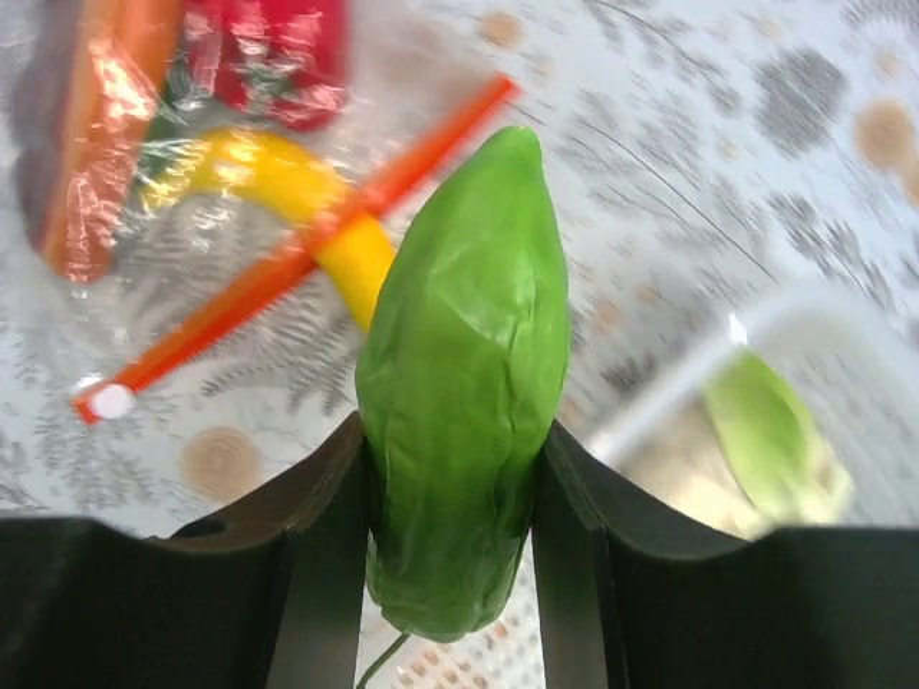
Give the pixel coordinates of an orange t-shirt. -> not in view
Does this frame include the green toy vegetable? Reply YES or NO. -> YES
